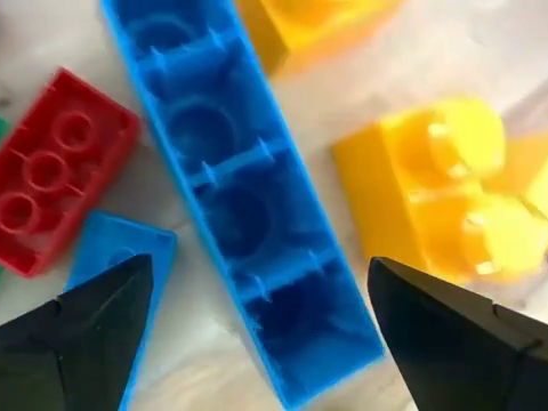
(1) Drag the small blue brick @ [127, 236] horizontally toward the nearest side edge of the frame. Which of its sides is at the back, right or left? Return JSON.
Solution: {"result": "right"}
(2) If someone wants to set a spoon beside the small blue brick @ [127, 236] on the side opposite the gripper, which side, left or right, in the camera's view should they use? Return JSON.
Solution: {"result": "left"}
